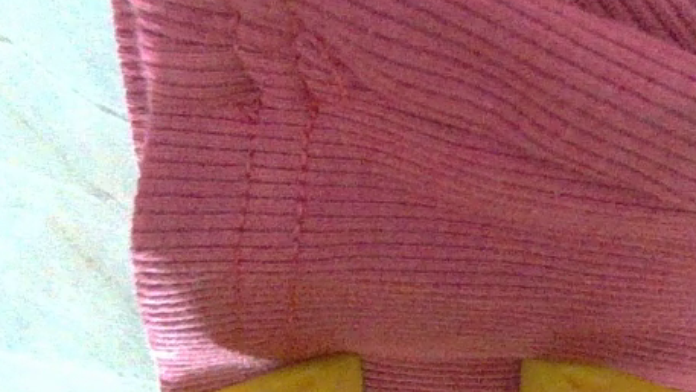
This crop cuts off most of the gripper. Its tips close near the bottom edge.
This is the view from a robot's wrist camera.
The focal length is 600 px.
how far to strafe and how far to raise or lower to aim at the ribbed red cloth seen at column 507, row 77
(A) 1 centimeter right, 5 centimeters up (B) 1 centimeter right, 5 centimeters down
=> (A) 1 centimeter right, 5 centimeters up
